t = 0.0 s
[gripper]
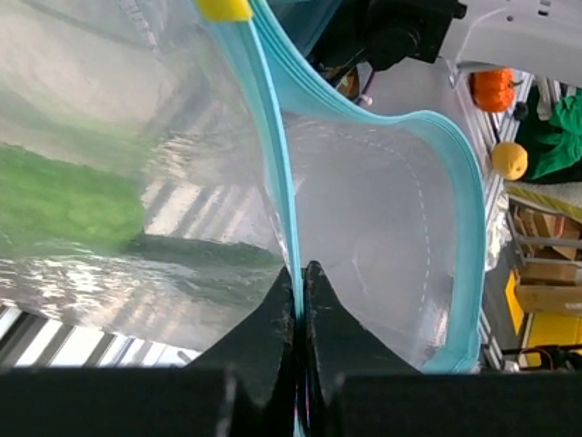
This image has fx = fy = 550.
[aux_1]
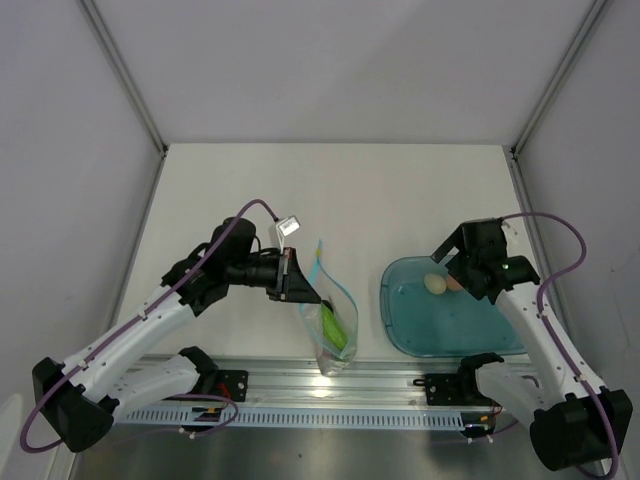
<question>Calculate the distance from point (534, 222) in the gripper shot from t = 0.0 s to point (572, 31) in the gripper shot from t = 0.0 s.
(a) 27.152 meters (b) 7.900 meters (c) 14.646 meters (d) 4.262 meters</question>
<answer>d</answer>
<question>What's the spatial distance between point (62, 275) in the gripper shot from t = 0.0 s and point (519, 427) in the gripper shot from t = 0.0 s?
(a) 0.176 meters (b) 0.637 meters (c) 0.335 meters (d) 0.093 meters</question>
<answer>c</answer>
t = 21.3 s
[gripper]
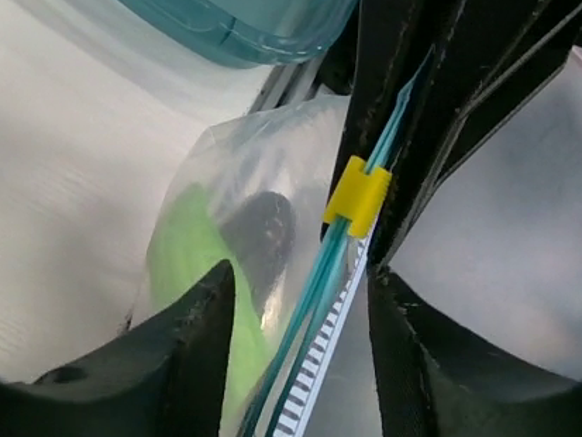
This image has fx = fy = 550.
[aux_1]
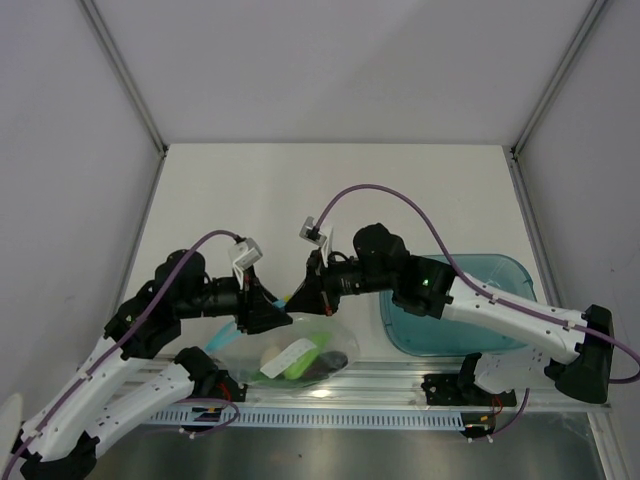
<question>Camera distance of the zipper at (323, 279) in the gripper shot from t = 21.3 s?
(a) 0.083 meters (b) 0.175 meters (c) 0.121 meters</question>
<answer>c</answer>
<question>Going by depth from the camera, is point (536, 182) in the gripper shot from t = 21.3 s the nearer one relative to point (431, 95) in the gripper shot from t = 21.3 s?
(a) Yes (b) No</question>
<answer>b</answer>
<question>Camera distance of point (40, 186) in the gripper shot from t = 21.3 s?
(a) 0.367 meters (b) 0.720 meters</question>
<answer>a</answer>
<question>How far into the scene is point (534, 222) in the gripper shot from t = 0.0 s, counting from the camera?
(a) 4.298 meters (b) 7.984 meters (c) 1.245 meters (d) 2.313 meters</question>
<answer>a</answer>
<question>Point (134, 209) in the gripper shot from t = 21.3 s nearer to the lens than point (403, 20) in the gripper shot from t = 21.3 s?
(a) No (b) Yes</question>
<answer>a</answer>
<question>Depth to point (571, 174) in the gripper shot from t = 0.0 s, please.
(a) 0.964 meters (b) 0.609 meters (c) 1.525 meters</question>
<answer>c</answer>
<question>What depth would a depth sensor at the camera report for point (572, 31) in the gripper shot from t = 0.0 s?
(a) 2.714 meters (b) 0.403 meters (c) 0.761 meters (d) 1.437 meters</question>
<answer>b</answer>
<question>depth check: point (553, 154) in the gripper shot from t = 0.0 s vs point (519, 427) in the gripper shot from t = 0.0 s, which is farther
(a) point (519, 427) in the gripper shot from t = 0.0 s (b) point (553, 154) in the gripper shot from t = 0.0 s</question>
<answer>b</answer>
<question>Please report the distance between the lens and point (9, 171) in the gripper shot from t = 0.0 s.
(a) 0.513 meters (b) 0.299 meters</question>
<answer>b</answer>
